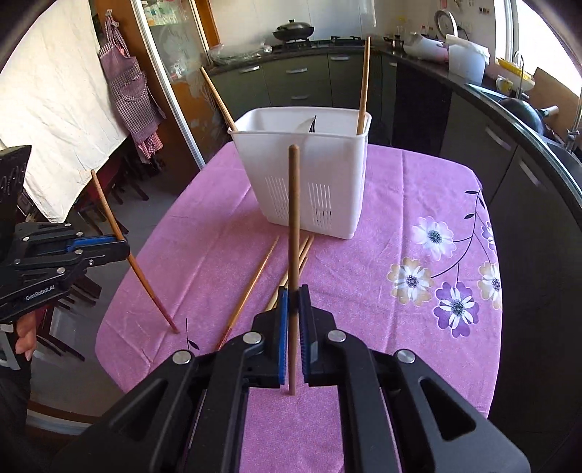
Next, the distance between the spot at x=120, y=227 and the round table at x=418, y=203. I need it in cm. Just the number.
198.1
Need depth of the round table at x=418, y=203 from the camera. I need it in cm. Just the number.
30.9
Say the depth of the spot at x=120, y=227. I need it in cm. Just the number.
147.7
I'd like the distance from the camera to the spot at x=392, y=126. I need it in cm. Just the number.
134.7
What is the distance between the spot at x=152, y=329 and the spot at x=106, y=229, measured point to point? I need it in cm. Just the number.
207.4
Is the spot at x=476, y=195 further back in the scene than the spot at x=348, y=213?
Yes.
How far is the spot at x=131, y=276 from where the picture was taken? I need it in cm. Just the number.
32.2
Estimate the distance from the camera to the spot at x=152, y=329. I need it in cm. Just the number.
26.0
